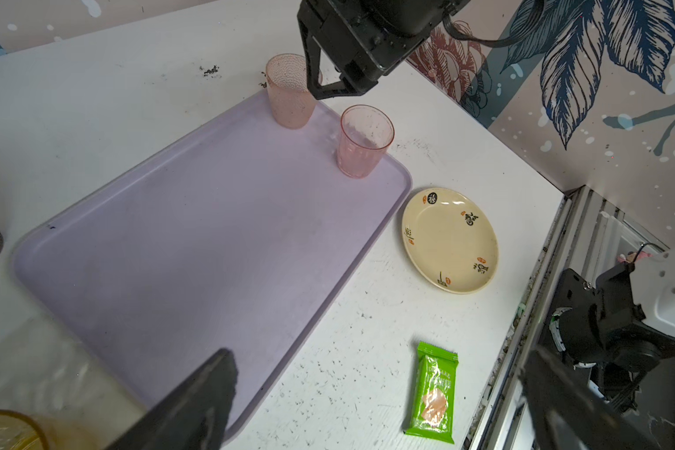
Question: Which of the green snack packet at pixel (x=432, y=414) or the dimpled pink tumbler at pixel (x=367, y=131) survives longer if the picture is cropped downward from its top?
Answer: The green snack packet

Question: From which side should air be blown at the cream plate at pixel (x=447, y=228) to move it away from the photo's middle, right or left?
Answer: Left

Question: If a spotlight crossed the photo starting at the right edge, would it light the lilac tray at pixel (x=209, y=254) after or before lighting the centre?
Answer: After

